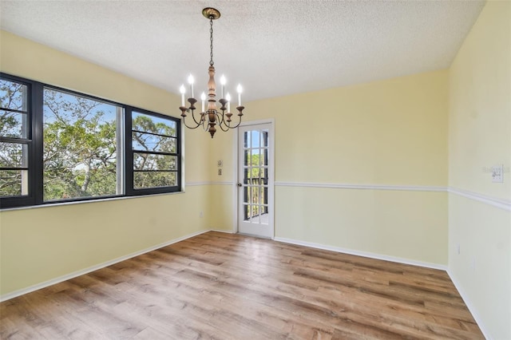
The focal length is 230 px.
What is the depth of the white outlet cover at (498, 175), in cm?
155.0
